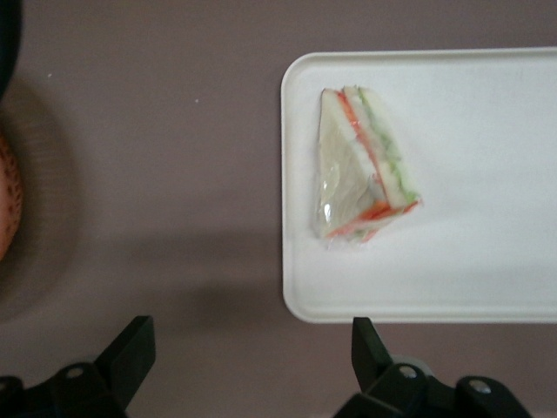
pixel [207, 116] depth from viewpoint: 34 centimetres.
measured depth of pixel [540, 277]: 34 centimetres.
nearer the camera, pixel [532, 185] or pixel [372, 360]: Pixel [372, 360].
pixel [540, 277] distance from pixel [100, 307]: 46 centimetres.
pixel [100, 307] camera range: 37 centimetres.
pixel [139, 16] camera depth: 33 centimetres.
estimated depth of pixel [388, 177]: 32 centimetres.
